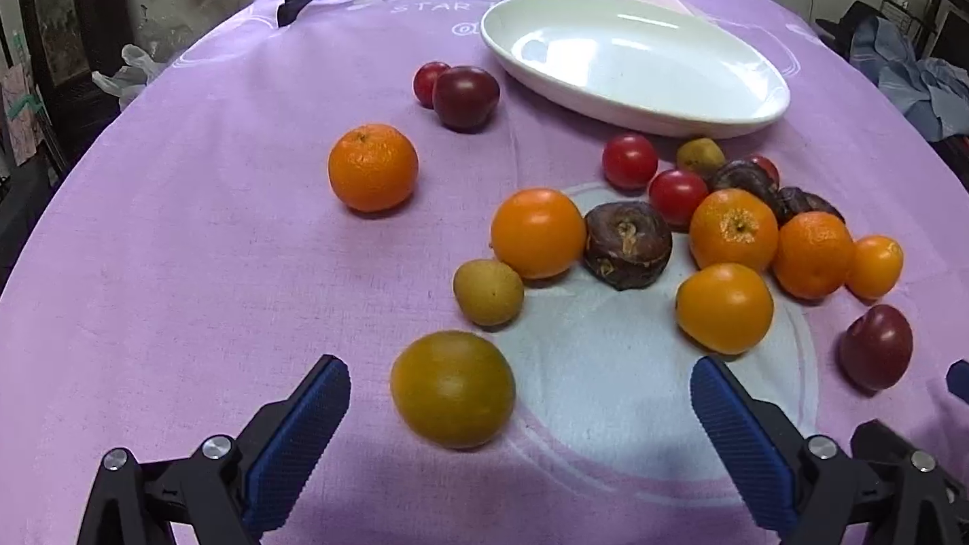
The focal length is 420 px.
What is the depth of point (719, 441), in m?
0.090
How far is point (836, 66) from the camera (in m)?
0.396
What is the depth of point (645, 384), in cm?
15.0
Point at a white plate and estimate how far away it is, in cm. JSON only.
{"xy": [621, 61], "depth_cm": 32.3}
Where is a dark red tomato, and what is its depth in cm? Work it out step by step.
Location: (628, 162)
Opposite edges: (602, 162), (658, 162)
Apparent span = 658 − 602 = 56 px
Real span ≈ 3.0 cm
Depth = focal length × real span ÷ apparent span = 420 × 3.0 ÷ 56 = 22.5 cm
